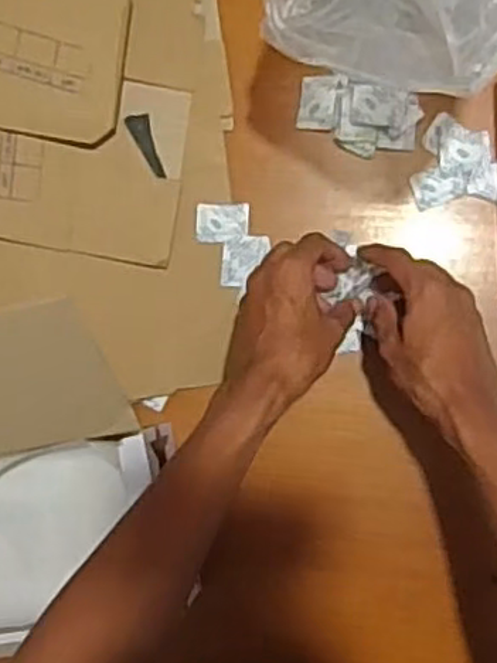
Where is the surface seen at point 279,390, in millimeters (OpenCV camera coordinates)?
(20, 38, 525)

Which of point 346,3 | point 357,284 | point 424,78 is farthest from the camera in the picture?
point 357,284

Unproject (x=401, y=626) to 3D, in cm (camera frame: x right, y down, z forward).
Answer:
(12.6, 24.2, 66.0)

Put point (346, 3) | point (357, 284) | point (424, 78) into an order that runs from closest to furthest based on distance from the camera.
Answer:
point (424, 78), point (346, 3), point (357, 284)

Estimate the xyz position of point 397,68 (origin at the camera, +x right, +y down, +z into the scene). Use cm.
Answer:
(8.0, -13.9, 46.7)

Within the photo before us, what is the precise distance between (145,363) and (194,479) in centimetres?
21.0

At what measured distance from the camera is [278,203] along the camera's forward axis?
673 millimetres

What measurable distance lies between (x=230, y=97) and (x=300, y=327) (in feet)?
0.737

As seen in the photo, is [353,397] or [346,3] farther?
[353,397]

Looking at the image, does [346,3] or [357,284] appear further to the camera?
[357,284]

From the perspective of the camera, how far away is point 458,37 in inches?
17.24

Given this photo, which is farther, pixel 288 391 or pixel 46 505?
pixel 46 505

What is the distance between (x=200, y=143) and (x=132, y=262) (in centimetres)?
10.7

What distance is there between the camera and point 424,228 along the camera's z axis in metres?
0.663

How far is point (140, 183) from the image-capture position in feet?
2.161

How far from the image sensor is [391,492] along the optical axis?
658 millimetres

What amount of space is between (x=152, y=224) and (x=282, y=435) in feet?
0.638

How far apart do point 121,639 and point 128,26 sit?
1.479 feet

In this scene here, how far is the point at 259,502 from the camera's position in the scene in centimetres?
65.7

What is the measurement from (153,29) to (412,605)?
1.621 ft

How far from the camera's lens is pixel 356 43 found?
0.480m

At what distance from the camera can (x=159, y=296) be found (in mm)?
664

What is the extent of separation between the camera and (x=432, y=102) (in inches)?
26.07
